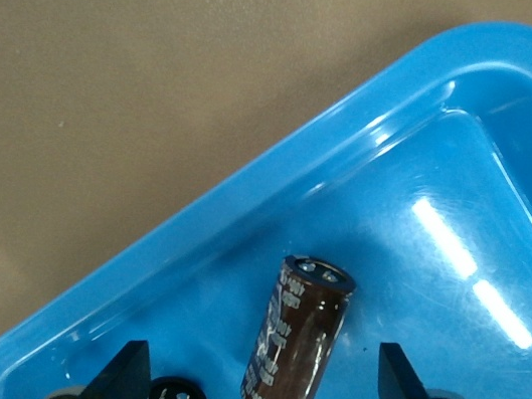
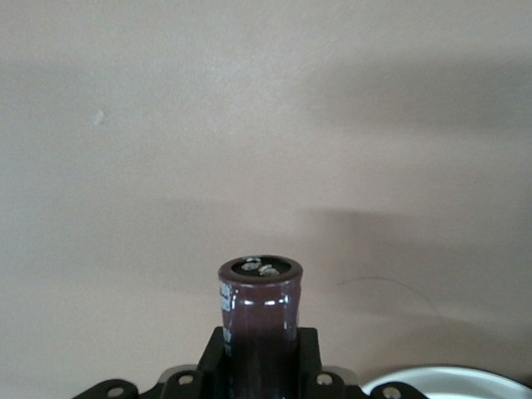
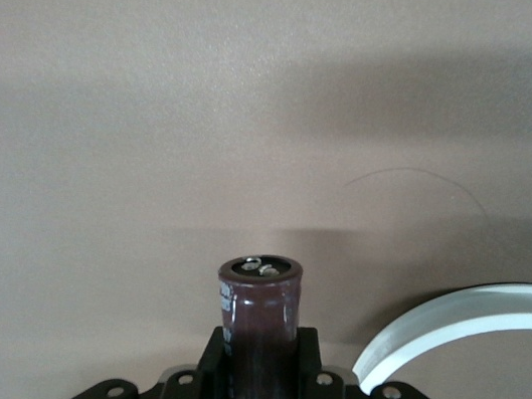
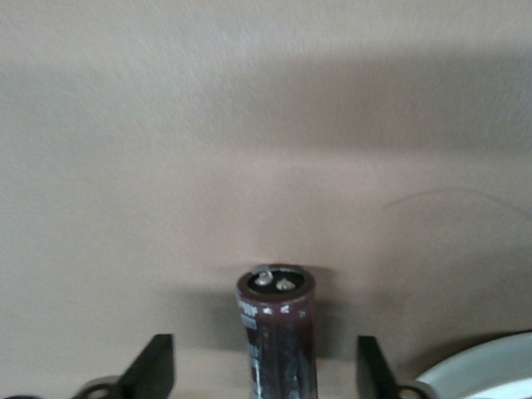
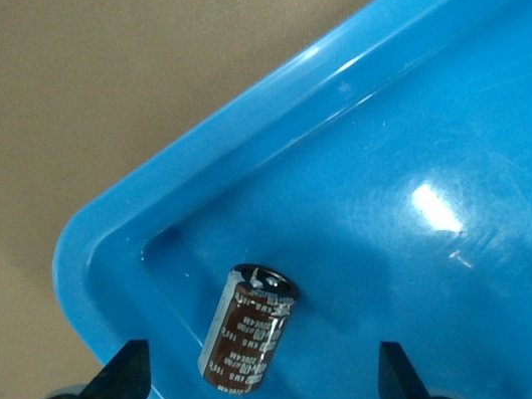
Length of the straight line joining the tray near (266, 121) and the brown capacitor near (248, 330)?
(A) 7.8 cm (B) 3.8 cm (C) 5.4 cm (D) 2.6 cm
A
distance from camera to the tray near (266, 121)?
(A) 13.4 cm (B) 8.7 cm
A
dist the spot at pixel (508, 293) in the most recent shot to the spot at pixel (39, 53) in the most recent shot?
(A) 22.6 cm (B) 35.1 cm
A
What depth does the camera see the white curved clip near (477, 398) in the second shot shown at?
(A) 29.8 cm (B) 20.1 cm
B
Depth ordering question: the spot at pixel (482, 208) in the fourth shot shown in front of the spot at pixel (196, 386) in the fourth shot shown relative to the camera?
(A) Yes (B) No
A
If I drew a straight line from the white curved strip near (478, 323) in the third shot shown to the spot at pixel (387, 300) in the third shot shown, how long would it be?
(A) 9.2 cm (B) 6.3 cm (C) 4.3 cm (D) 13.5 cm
C
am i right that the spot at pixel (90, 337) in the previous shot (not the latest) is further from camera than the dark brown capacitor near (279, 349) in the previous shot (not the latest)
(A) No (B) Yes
B
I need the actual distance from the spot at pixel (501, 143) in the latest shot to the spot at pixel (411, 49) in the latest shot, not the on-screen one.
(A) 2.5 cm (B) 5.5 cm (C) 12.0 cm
B
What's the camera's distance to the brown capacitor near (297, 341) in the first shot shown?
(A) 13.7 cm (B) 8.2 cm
A
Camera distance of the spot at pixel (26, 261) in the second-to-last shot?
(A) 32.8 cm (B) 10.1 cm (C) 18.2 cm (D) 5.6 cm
C
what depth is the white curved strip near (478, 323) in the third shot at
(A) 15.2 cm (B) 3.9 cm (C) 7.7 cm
A
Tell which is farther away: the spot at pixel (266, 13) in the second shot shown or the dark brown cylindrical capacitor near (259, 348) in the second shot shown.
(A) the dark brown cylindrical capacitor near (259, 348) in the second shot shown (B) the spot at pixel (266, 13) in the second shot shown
B
